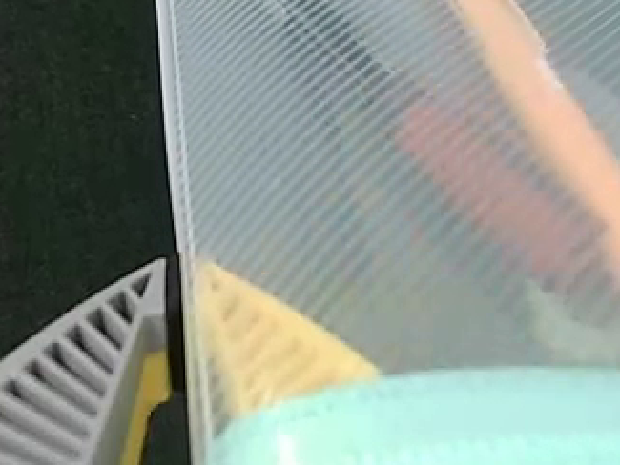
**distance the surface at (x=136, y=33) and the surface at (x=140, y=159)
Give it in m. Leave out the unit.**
0.030

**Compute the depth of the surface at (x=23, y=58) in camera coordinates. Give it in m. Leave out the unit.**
0.196

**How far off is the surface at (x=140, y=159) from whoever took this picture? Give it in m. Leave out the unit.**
0.200

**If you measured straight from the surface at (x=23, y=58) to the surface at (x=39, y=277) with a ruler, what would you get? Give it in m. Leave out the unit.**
0.051

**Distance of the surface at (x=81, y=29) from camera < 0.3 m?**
Yes

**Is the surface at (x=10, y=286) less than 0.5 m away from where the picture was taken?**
Yes

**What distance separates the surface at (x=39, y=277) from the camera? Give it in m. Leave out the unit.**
0.198

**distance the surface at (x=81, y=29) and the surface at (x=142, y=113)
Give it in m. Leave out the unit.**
0.025

